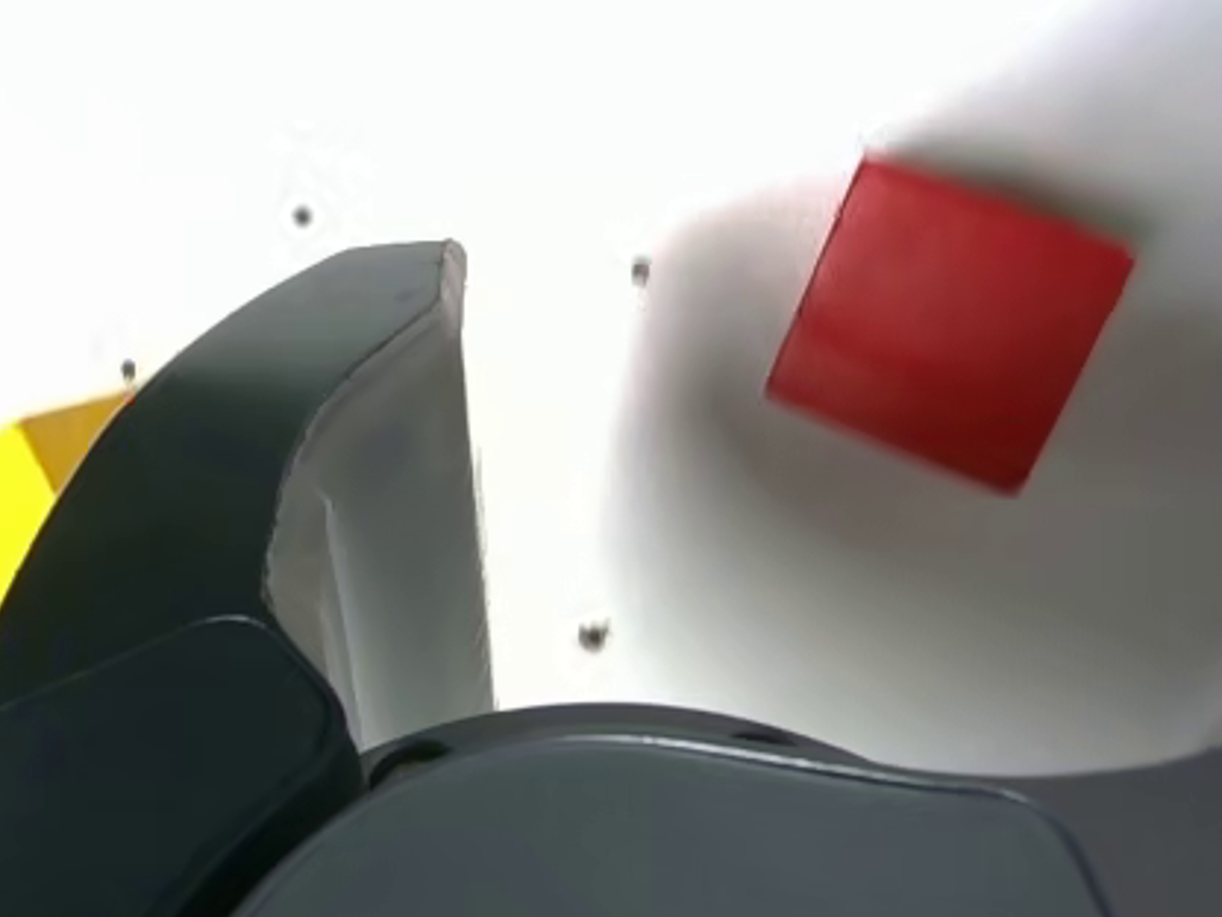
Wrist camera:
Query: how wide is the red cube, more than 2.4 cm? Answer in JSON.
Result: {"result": true}
